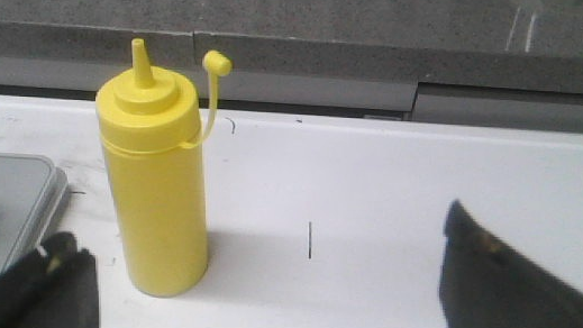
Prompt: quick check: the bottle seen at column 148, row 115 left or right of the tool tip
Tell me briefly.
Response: That's left.

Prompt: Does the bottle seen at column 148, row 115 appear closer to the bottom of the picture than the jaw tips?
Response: No.

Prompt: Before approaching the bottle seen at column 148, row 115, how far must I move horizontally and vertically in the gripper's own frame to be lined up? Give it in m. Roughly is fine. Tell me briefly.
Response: Shift 0.06 m left and 0.04 m down.

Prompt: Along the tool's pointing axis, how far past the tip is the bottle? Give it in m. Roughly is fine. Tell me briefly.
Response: Around 0.20 m forward.

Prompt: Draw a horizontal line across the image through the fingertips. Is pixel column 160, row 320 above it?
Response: No.

